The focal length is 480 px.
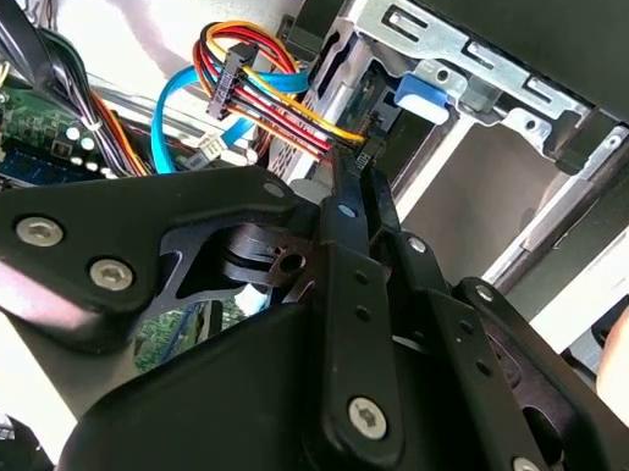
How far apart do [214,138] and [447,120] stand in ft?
0.468

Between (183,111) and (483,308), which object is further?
(183,111)

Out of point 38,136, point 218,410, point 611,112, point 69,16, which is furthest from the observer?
point 38,136

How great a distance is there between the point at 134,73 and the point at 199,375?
0.870 ft

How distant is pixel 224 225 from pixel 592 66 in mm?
108

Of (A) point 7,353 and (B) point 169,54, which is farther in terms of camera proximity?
(B) point 169,54

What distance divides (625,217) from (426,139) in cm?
7.1

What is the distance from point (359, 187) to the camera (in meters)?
0.142

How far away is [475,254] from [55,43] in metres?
0.212

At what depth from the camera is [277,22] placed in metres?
0.276

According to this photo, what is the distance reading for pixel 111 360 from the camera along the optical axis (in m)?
0.072

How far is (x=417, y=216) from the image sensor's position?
0.285 meters

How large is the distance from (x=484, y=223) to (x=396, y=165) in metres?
0.076

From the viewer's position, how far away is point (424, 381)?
8.6 cm

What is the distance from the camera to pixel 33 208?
7.4 cm

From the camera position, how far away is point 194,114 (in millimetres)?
304

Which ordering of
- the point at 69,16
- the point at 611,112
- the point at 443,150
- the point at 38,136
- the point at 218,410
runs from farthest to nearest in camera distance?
1. the point at 38,136
2. the point at 69,16
3. the point at 443,150
4. the point at 611,112
5. the point at 218,410

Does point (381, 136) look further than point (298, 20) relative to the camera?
Yes

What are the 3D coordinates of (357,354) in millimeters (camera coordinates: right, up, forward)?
(7, -18, 75)

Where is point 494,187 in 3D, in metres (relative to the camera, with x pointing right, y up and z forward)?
(0.083, 0.022, 0.223)

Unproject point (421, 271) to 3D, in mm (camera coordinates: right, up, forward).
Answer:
(25, -8, 113)

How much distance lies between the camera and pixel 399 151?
0.535 feet

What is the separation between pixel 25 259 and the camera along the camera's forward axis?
0.066 meters
